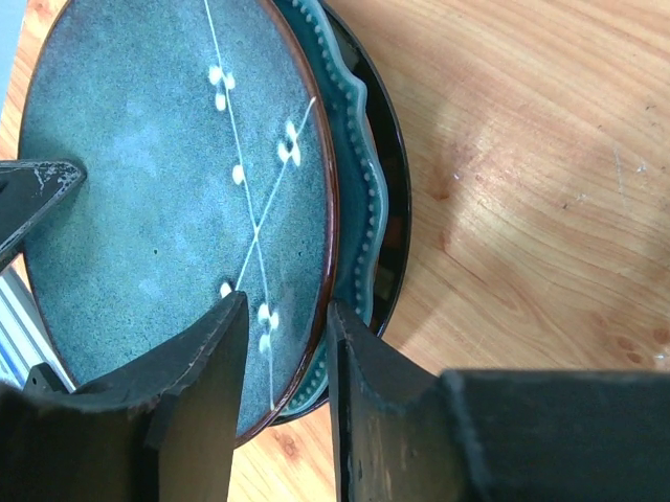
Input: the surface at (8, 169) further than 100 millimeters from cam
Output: yes
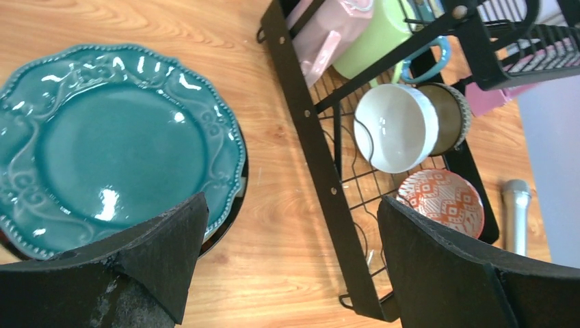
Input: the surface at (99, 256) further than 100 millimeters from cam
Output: no
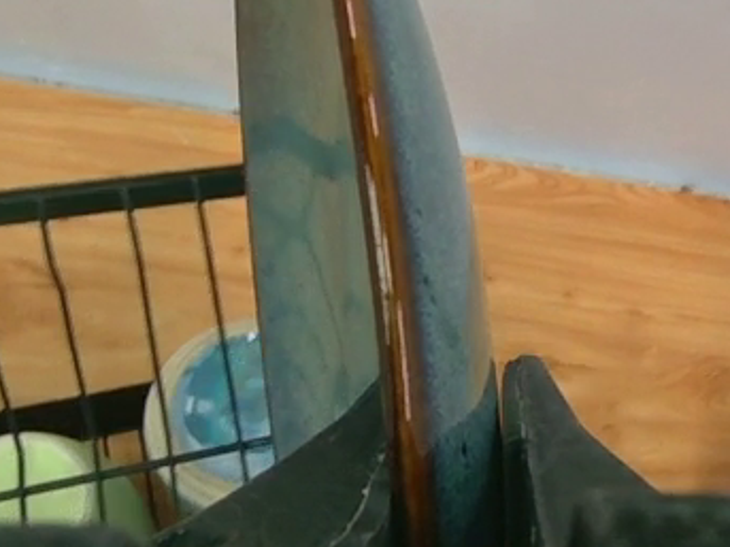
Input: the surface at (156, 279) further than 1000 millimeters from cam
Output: no
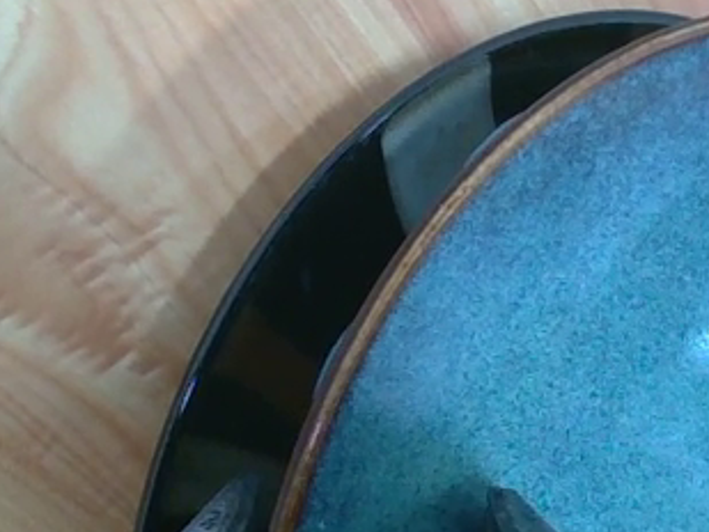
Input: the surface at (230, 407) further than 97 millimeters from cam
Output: yes
